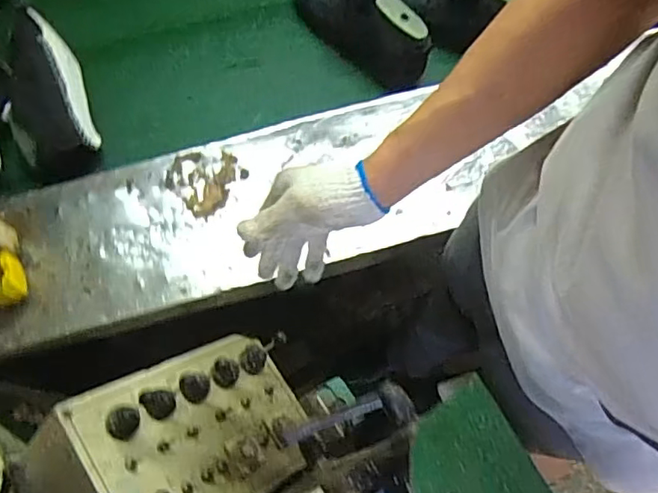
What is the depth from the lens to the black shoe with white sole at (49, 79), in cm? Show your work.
Edge pixels: (26, 6), (71, 165)
Actual size across the line of sight: about 25.5 cm
Apparent size = sqrt((71 - 26)^2 + (165 - 6)^2) = 165 px
Focal length: about 560 px
Depth = focal length * actual size / apparent size = 560 * 25.5 / 165 = 86.5 cm
